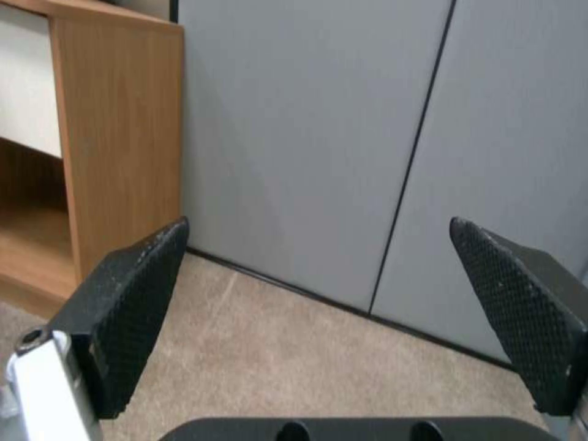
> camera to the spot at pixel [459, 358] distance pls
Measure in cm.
about 76.3 cm
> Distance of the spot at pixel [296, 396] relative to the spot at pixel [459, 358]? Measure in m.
about 0.463 m
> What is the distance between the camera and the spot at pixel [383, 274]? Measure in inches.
about 30.0 in
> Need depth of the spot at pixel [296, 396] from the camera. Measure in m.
about 0.574 m
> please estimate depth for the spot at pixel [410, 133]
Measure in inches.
about 25.6 in
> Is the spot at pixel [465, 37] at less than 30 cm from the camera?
nope
